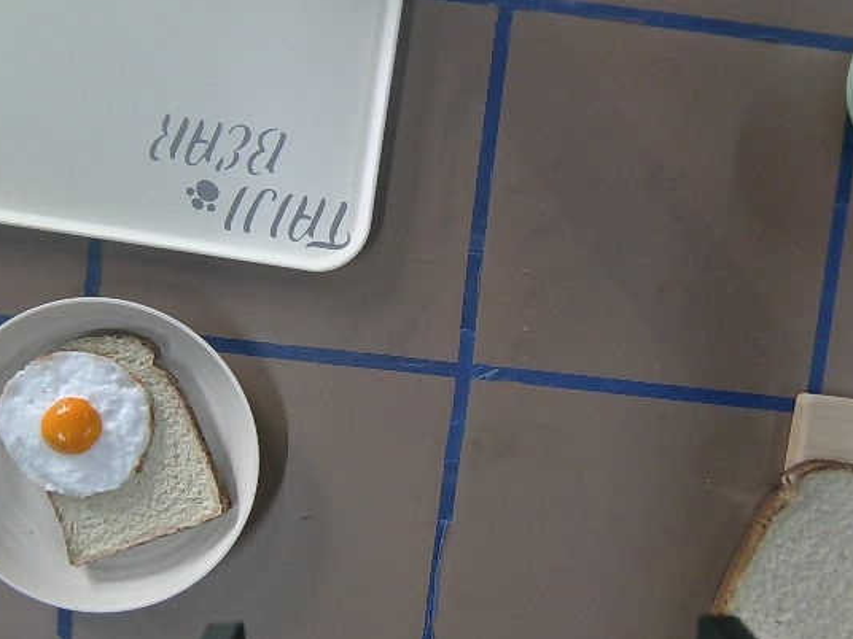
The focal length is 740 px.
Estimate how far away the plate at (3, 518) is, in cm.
47.5
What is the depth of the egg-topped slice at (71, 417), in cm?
45.5
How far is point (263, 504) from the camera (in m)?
0.490
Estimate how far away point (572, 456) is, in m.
0.495
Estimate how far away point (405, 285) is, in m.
0.482
